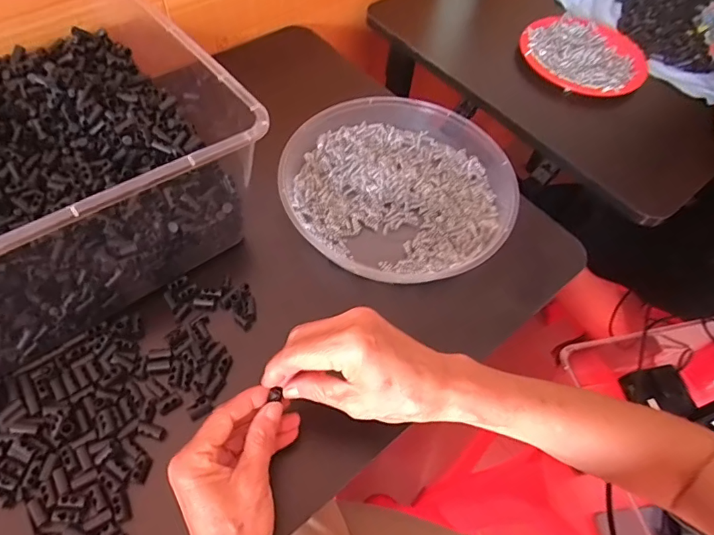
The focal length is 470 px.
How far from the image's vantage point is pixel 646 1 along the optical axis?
722 millimetres

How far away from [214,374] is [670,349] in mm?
678

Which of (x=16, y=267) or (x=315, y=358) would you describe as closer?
(x=315, y=358)

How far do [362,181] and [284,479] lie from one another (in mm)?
294

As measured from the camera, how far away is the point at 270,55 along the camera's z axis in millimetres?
649

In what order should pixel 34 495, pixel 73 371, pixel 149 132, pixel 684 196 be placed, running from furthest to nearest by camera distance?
pixel 684 196 > pixel 149 132 > pixel 73 371 > pixel 34 495

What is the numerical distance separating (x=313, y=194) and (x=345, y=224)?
4.9cm

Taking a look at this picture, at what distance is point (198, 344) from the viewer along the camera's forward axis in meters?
0.38

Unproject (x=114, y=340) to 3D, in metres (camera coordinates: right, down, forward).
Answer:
(-0.199, 0.060, 0.379)

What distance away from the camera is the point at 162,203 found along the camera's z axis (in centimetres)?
38.9

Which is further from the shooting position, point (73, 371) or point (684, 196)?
point (684, 196)

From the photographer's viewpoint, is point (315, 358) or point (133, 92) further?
point (133, 92)

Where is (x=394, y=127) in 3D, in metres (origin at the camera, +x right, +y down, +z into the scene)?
(0.042, -0.160, 0.540)

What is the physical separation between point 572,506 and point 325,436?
0.44 metres

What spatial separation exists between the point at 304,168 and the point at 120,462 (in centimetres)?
31.9

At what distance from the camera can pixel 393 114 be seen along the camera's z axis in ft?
1.74

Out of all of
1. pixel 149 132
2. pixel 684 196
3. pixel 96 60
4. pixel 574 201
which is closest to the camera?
pixel 149 132

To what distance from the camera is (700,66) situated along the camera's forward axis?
2.125 ft

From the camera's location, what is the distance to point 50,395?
35.1 cm

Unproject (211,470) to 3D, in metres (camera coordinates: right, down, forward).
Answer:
(-0.091, 0.126, 0.289)

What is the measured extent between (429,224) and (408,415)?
23.2 cm

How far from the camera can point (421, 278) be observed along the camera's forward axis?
42.6cm

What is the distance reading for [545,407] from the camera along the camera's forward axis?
31.6 centimetres
